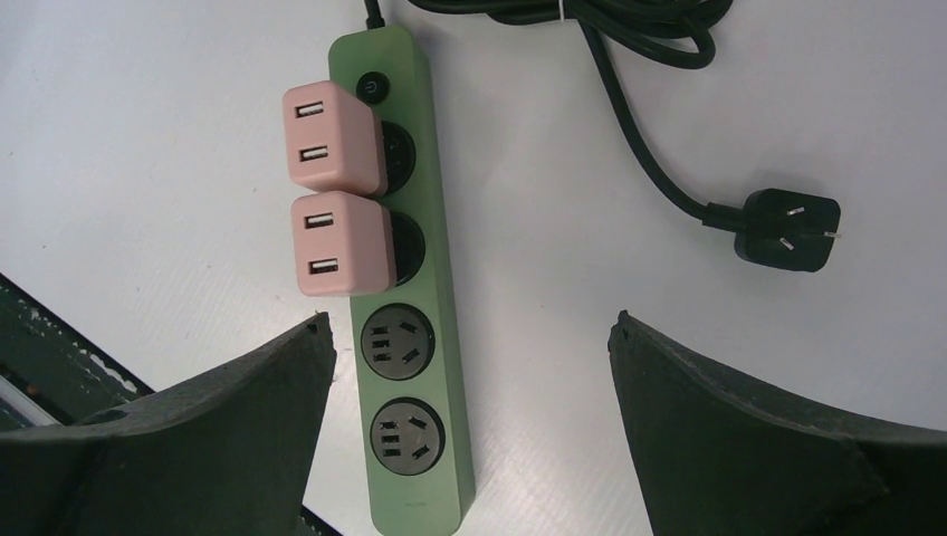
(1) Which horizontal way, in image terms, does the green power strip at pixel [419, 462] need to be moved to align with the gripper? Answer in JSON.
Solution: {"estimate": "right"}
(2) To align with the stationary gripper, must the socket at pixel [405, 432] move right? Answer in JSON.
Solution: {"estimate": true}
